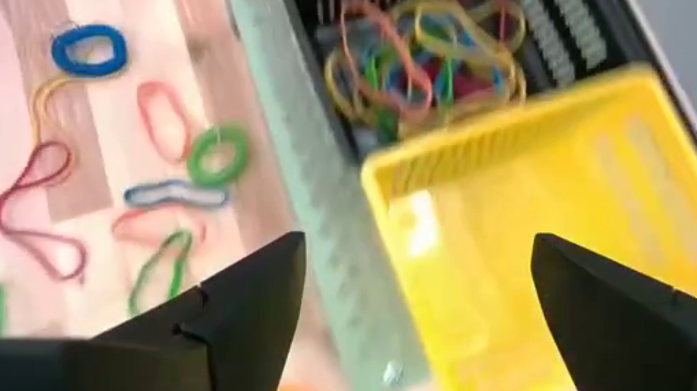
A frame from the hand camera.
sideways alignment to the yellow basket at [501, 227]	Right 2.2 inches.
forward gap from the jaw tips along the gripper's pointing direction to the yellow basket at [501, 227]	4.9 inches.
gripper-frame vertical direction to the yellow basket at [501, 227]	Down.
